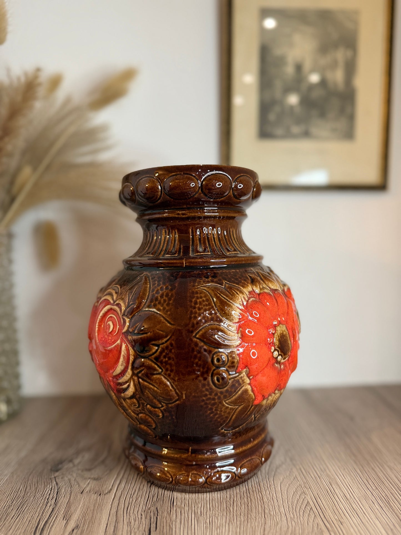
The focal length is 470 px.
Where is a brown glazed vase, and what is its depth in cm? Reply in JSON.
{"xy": [196, 331], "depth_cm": 35.0}
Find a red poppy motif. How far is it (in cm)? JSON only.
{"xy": [268, 341], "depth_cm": 36.7}
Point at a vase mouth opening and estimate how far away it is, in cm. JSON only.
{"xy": [190, 186], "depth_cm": 36.7}
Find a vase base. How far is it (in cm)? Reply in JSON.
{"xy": [200, 461], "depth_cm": 38.3}
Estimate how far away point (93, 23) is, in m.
0.535
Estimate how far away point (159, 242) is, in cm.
39.3
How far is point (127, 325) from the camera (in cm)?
36.6
